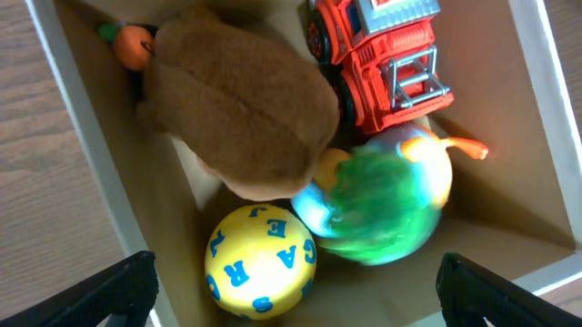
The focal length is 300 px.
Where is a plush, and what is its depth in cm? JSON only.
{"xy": [241, 99], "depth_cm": 12.2}
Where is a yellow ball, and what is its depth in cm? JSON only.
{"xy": [261, 257], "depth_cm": 14.6}
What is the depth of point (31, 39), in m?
0.191
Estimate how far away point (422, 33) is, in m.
0.147
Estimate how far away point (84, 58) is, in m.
0.113
